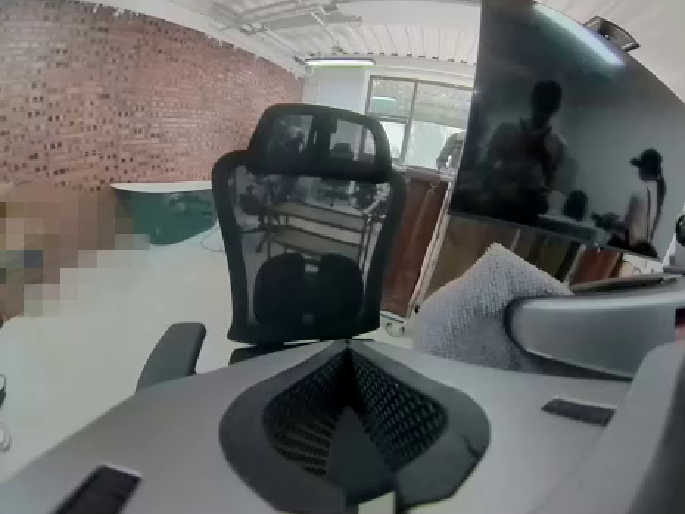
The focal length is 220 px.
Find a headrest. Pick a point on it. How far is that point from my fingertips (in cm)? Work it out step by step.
Where the fingertips would meet: at (369, 327), depth ≈ 11.0 cm
Headrest: at (298, 139), depth ≈ 46.2 cm
Forward = object depth − fingertip depth = 46.2 − 11.0 = 35.2 cm
Right of the fingertips ≈ -13.1 cm
Down from the fingertips ≈ -24.4 cm
Distance = √(forward² + right² + down²) = √(35.2² + (-13.1)² + (-24.4)²) = 44.8 cm
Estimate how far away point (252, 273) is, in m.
0.528
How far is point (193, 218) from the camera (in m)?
2.089
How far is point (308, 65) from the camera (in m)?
3.876
